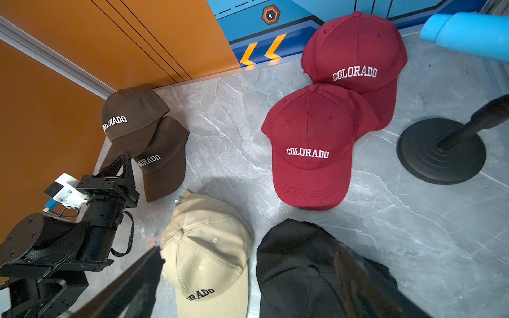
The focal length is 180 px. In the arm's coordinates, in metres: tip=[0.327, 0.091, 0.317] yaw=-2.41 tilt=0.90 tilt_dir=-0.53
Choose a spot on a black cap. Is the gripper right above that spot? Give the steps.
Black cap: pixel (317, 281)
Where the gripper would land: (299, 241)
Error right in the picture: about 0.022 m
Error up in the picture: about -0.046 m
Picture right, in the arm's axes = (cos(yaw), sin(yaw)) = (cos(-2.41), sin(-2.41)) = (-0.744, -0.668)
Picture up, in the arm's axes = (-sin(yaw), cos(yaw)) = (0.668, -0.744)
Move = error right * picture right + error up * picture up = 0.022 * (-0.744, -0.668) + (-0.046) * (0.668, -0.744) = (-0.047, 0.020) m
Target = tip + move = (0.327, 0.091) + (-0.047, 0.020) = (0.280, 0.111) m
Length of the move = sqrt((-0.047)^2 + 0.020^2) = 0.051 m
Lined up (within 0.02 m)? 0.051 >= 0.02, so no
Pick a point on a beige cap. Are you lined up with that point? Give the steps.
Beige cap: pixel (207, 237)
Where the gripper would land: (299, 241)
Error right in the picture: about -0.159 m
Error up in the picture: about 0.002 m
Picture right, in the arm's axes = (cos(yaw), sin(yaw)) = (cos(-2.41), sin(-2.41)) = (-0.744, -0.668)
Picture up, in the arm's axes = (-sin(yaw), cos(yaw)) = (0.668, -0.744)
Move = error right * picture right + error up * picture up = -0.159 * (-0.744, -0.668) + 0.002 * (0.668, -0.744) = (0.120, 0.105) m
Target = tip + move = (0.327, 0.091) + (0.120, 0.105) = (0.447, 0.196) m
Length of the move = sqrt(0.120^2 + 0.105^2) = 0.159 m
Lined up (within 0.02 m)? 0.159 >= 0.02, so no
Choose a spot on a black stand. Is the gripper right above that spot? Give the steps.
Black stand: pixel (441, 149)
Where the gripper would land: (299, 241)
Error right in the picture: about 0.244 m
Error up in the picture: about 0.138 m
Picture right, in the arm's axes = (cos(yaw), sin(yaw)) = (cos(-2.41), sin(-2.41)) = (-0.744, -0.668)
Picture up, in the arm's axes = (-sin(yaw), cos(yaw)) = (0.668, -0.744)
Move = error right * picture right + error up * picture up = 0.244 * (-0.744, -0.668) + 0.138 * (0.668, -0.744) = (-0.089, -0.266) m
Target = tip + move = (0.327, 0.091) + (-0.089, -0.266) = (0.238, -0.175) m
Length of the move = sqrt((-0.089)^2 + (-0.266)^2) = 0.280 m
Lined up (within 0.02 m)? 0.280 >= 0.02, so no
